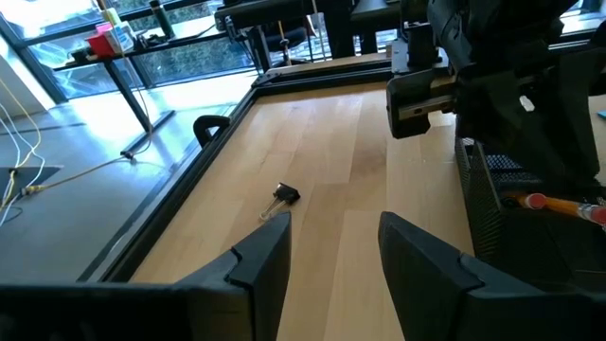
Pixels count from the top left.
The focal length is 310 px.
<question>Find out if the spot at pixel <242, 73> is farther than 2 m from the camera</question>
<answer>yep</answer>
<question>Guess how far the spot at pixel <61, 44> is from the lens. In m, please. Reply in plain English.</question>
<answer>3.37 m, roughly.</answer>
<question>What is the depth value of the spot at pixel <18, 97> in m? Reply in plain English.</question>
<answer>Approximately 3.58 m.</answer>
<question>How far off is the spot at pixel <61, 44> from the spot at pixel <205, 251> in m? Reply in plain English.</question>
<answer>Best guess: 4.26 m.</answer>
<question>I want to know how far the spot at pixel <177, 158> is from the camera. In m, please. Reply in plain English.</question>
<answer>Its depth is about 2.29 m.</answer>
<question>Looking at this photo, what's the depth of the spot at pixel <470, 149> in m? Reply in plain English.</question>
<answer>Maybe 0.33 m.</answer>
